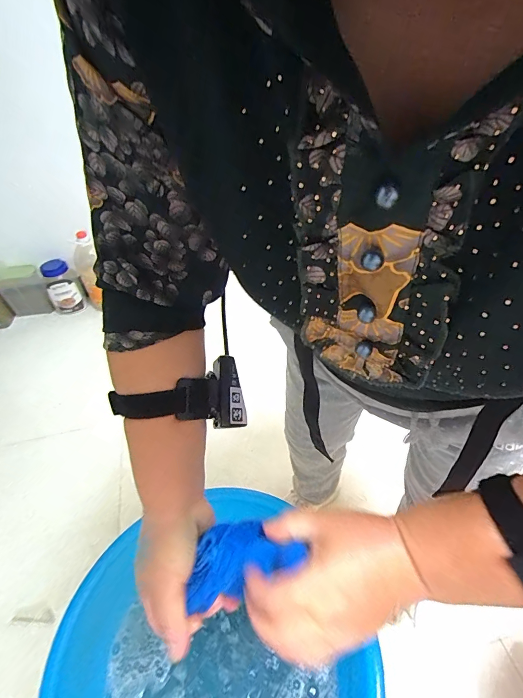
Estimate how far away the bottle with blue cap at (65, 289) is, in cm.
163.3
